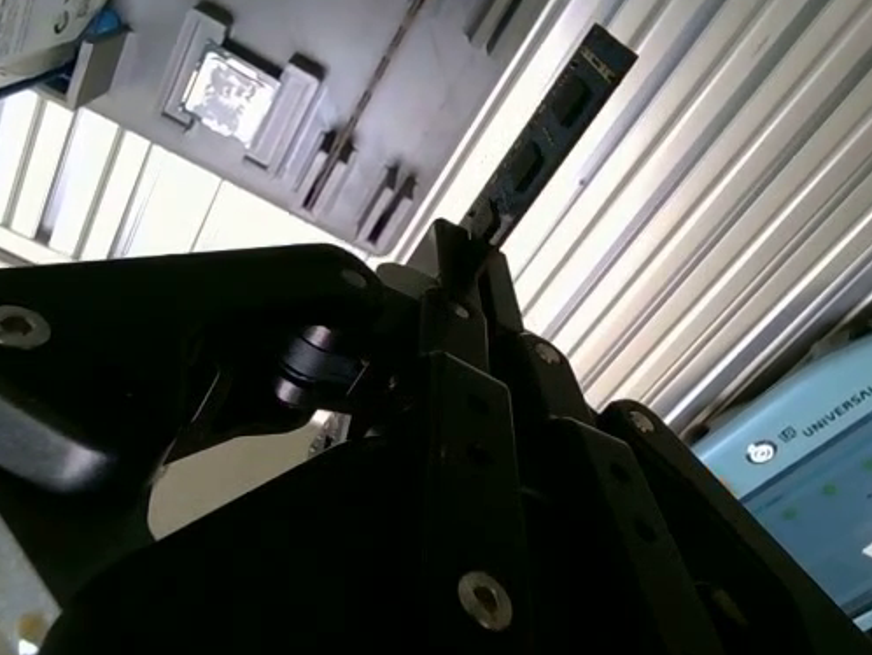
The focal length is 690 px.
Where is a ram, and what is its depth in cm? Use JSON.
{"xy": [555, 130], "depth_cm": 13.7}
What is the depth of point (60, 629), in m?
0.05
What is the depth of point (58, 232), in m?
0.38
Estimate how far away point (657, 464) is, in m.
0.11
